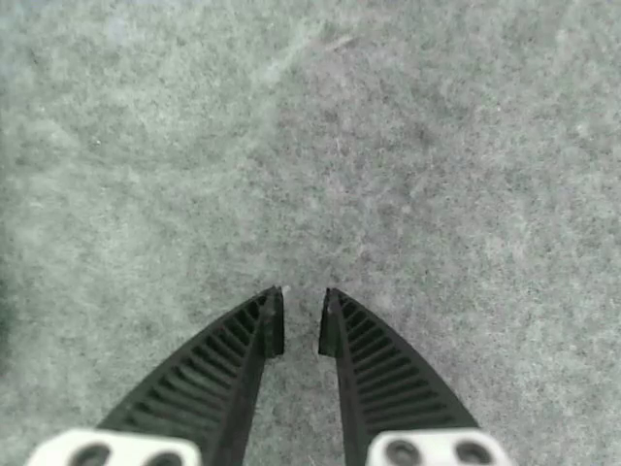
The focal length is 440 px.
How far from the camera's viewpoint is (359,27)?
0.14 m

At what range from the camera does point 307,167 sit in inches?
5.35

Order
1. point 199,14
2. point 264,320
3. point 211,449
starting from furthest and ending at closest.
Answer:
point 199,14 > point 264,320 > point 211,449

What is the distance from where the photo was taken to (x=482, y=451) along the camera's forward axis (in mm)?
73

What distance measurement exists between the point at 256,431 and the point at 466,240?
0.287 feet

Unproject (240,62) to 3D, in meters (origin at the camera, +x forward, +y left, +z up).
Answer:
(0.135, 0.025, 0.053)

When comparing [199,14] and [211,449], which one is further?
[199,14]

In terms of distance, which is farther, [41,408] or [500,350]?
[500,350]

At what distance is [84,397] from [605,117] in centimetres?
19.0

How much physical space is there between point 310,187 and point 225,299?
0.139ft

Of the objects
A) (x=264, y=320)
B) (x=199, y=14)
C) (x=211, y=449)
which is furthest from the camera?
(x=199, y=14)

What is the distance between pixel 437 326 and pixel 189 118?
0.10 metres

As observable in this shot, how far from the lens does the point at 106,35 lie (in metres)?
0.13

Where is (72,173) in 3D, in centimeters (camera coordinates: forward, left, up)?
(12.5, 7.1, 1.7)

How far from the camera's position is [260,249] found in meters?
0.13

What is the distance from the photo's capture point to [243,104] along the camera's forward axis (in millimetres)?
134

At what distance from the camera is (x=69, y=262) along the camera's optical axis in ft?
0.40

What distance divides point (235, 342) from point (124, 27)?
0.10m

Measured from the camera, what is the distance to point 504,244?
145mm

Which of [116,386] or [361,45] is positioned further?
[361,45]

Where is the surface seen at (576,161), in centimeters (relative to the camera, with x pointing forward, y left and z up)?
(15.2, -8.9, 2.5)

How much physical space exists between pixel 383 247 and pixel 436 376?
2.07 inches

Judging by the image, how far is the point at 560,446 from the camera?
0.14 meters
